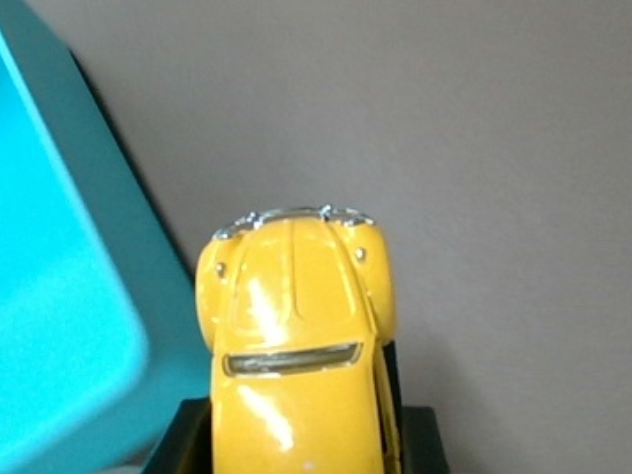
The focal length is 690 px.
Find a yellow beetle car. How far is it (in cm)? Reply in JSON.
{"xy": [295, 295], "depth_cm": 15.2}
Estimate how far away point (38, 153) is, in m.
0.36
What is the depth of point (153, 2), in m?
0.38
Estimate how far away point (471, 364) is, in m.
0.29
